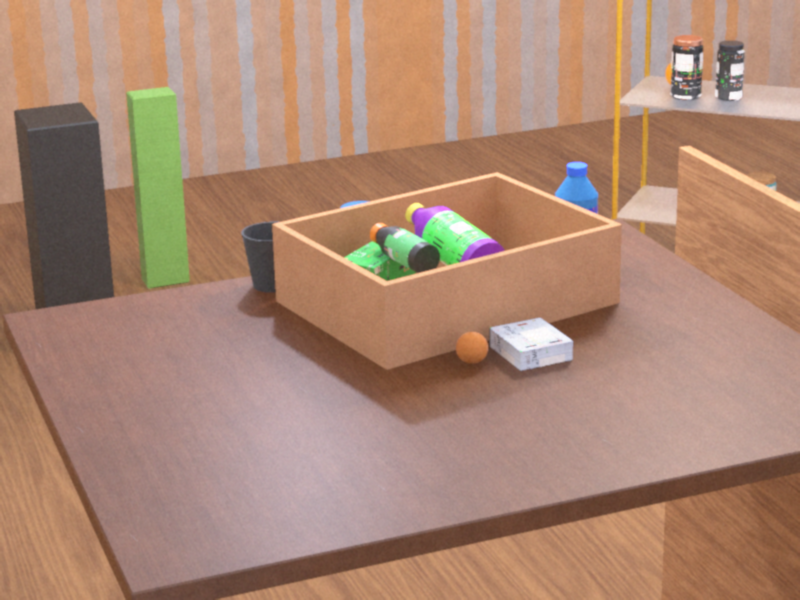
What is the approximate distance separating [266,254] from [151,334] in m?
0.219

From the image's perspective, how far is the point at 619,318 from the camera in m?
2.468

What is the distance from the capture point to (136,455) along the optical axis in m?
2.106

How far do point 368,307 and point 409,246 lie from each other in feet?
0.462

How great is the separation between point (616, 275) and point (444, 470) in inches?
22.43

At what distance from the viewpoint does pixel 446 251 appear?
7.926 ft

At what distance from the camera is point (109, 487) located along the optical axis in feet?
6.665

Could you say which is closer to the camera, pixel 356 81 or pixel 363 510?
pixel 363 510

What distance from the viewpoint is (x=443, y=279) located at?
91.69 inches

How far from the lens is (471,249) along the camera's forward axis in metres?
2.381

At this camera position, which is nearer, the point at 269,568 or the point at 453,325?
the point at 269,568

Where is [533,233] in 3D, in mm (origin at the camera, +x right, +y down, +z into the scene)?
(202, -101, 2646)

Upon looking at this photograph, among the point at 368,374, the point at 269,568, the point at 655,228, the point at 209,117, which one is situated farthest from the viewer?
the point at 209,117

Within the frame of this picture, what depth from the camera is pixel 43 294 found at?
14.761ft

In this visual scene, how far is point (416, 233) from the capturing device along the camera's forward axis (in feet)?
8.119

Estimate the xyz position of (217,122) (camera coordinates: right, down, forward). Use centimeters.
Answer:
(-61.8, -60.1, 590.9)

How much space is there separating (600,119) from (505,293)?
4171mm
